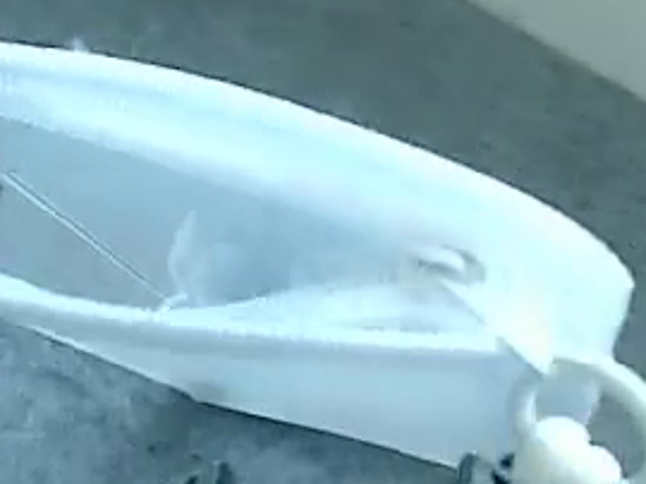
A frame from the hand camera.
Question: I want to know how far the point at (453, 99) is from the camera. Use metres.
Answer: Relative to the camera, the point at (453, 99) sits at a depth of 0.50 metres.

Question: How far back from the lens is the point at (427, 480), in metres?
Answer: The point at (427, 480) sits 0.34 metres from the camera.

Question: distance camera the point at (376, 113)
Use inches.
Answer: The distance from the camera to the point at (376, 113) is 19 inches.

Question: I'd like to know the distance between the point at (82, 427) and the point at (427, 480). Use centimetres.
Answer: The direct distance between the point at (82, 427) and the point at (427, 480) works out to 11 centimetres.

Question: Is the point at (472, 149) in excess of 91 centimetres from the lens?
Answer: no

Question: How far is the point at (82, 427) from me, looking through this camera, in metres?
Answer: The distance between the lens and the point at (82, 427) is 0.34 metres.

